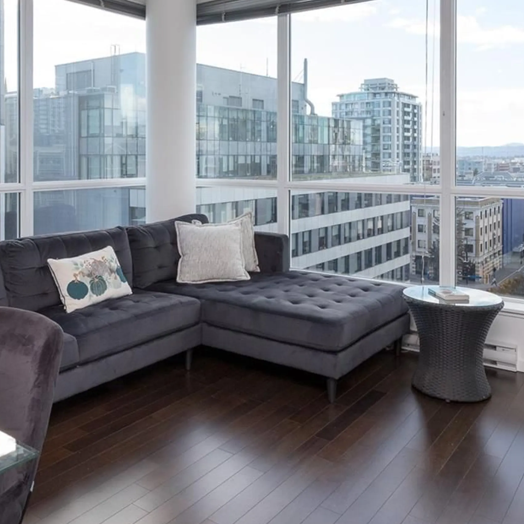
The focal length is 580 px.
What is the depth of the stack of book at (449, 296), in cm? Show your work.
Edge pixels: (430, 294), (469, 296)
Physical size ~ 22.6 cm
Size in the image = sqrt((469 - 430)**2 + (296 - 294)**2) = 39 px
Distance from the camera = focal length * physical size / size in the image = 580 * 22.6 / 39 = 336.1 cm
